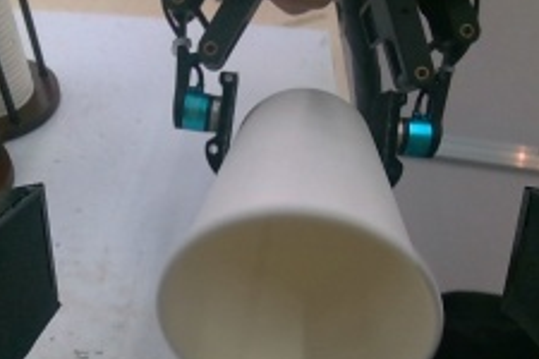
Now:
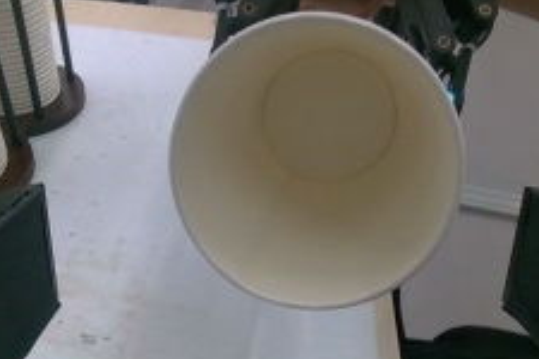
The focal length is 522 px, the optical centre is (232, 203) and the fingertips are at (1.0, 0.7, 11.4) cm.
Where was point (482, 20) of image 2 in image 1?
[463, 40]
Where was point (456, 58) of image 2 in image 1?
[435, 85]
